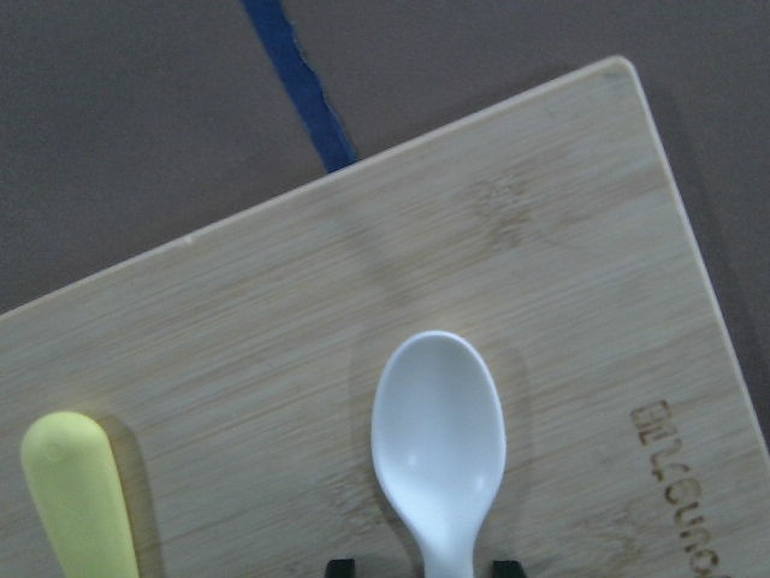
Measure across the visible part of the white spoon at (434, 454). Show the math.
Actual size ≈ 3.4 cm
Edges: (372, 454), (504, 454)
Apparent size = 504 − 372 = 132 px
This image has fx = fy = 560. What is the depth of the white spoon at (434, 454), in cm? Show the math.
Depth = focal length × actual size ÷ apparent size = 560 × 3.4 ÷ 132 = 14.4 cm
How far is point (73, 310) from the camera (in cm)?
14.9
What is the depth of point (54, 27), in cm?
15.5
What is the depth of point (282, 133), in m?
0.16
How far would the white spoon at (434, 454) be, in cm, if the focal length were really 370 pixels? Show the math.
Depth = focal length × actual size ÷ apparent size = 370 × 3.4 ÷ 132 = 9.5 cm
